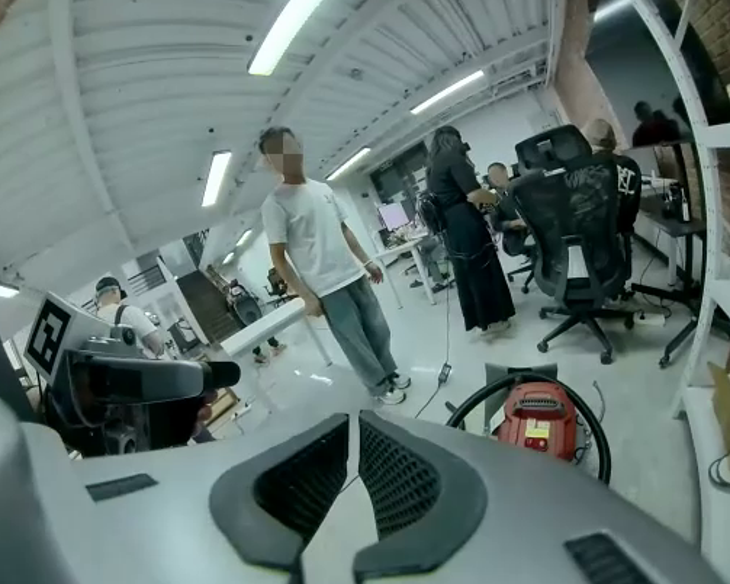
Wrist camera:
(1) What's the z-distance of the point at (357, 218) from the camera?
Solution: 5.35 metres
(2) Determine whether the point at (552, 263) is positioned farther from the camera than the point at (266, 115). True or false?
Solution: False
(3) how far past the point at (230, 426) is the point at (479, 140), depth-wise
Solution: 2.12 metres
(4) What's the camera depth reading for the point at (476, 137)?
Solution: 3.81 metres
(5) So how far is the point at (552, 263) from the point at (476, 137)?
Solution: 4.38 metres
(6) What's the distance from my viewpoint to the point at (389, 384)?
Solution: 1.40 metres
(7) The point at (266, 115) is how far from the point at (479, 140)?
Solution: 4.01 metres
